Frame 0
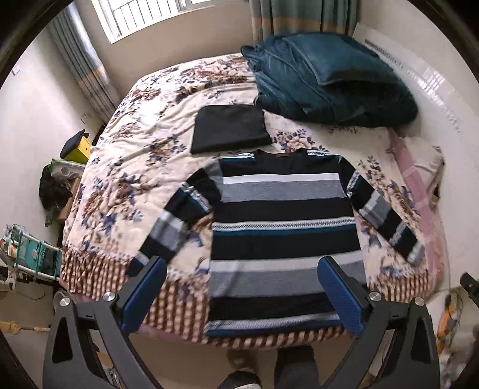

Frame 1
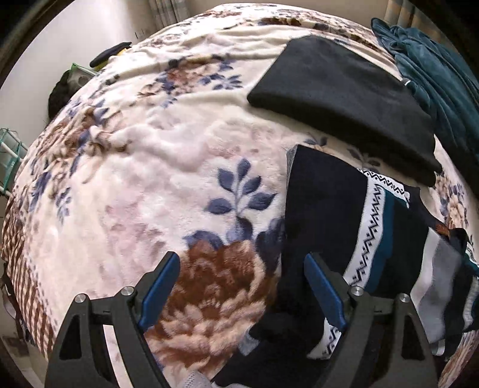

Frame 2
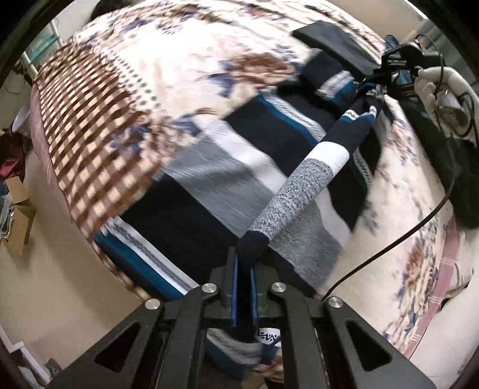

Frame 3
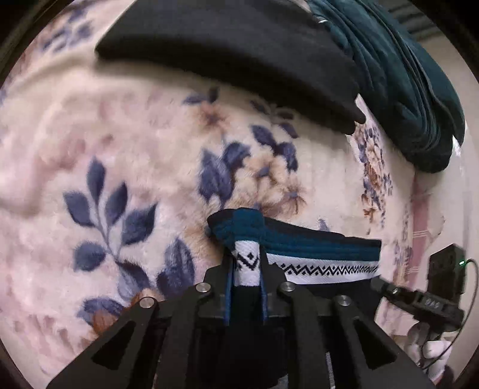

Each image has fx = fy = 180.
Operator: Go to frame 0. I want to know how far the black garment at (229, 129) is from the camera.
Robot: The black garment at (229, 129) sits 66.9 cm from the camera.
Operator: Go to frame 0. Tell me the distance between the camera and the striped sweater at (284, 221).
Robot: The distance between the lens and the striped sweater at (284, 221) is 52.5 cm.
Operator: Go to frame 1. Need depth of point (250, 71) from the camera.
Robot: The estimated depth of point (250, 71) from the camera is 26.5 cm.
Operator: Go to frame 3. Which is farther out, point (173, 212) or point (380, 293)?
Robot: Comparing point (380, 293) and point (173, 212), the more distant object is point (380, 293).
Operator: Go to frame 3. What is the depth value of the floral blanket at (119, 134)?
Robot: The camera sees the floral blanket at (119, 134) at a depth of 9.4 cm.
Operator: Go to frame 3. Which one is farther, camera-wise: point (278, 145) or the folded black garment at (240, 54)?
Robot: Of point (278, 145) and the folded black garment at (240, 54), the more distant from the viewpoint is point (278, 145).
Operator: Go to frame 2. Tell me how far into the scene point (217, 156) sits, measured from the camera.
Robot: The distance from the camera to point (217, 156) is 21.8 cm.
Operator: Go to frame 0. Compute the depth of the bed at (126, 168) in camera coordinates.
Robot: The estimated depth of the bed at (126, 168) from the camera is 68.1 cm.
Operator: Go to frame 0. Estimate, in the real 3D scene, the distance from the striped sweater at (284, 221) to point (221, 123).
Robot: The distance separating the striped sweater at (284, 221) and point (221, 123) is roughly 46.0 cm.
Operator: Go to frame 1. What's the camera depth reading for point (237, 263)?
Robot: From where the picture was taken, point (237, 263) is about 16.2 cm away.
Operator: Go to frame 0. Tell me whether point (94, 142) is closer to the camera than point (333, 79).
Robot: No
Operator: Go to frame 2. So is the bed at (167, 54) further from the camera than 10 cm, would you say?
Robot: Yes
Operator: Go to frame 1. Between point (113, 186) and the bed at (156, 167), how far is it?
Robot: As the crow flies, the bed at (156, 167) to point (113, 186) is 6.5 cm.
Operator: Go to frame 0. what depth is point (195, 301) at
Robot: Measured from the camera, point (195, 301) is 44.9 cm away.
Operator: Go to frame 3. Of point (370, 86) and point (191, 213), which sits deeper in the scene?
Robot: Of the two, point (370, 86) and point (191, 213), the farther is point (370, 86).
